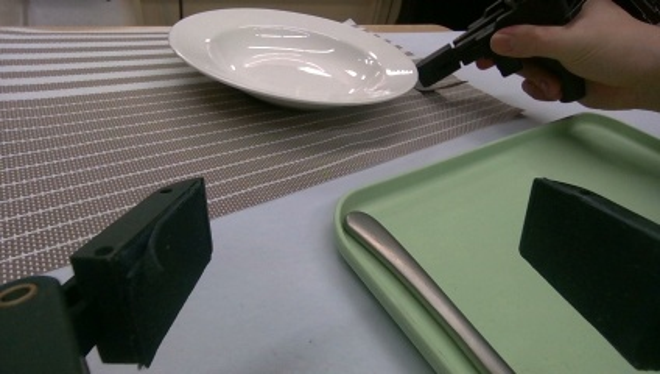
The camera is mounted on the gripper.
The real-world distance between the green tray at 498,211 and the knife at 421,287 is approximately 0.099 m.
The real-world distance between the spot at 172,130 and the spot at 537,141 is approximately 0.310 m.
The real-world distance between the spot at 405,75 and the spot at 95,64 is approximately 0.260 m.
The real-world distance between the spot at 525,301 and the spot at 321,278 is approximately 0.103 m.
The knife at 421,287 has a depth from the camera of 0.155 m.
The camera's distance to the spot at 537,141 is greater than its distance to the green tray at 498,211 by 0.090 m.
